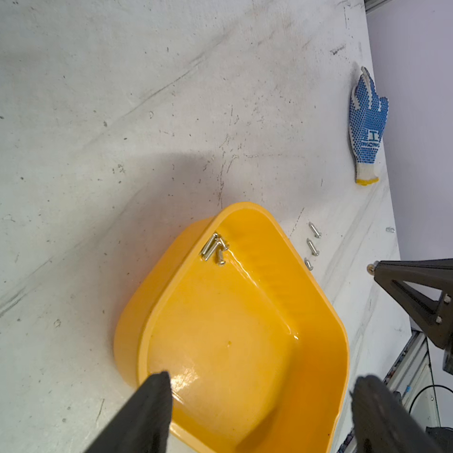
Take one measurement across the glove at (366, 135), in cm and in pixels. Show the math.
Real size ≈ 18.1 cm
Edge pixels: (364, 185), (370, 76)
Size in pixels = √((370 − 364)² + (185 − 76)²) = 109 px
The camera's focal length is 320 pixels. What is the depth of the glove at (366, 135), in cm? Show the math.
Depth = focal length × real size / size in pixels = 320 × 18.1 / 109 = 53.1 cm
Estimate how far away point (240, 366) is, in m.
0.321
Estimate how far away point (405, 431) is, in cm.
7.2
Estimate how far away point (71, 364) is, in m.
0.215
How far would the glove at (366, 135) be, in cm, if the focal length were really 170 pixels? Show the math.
Depth = focal length × real size / size in pixels = 170 × 18.1 / 109 = 28.2 cm
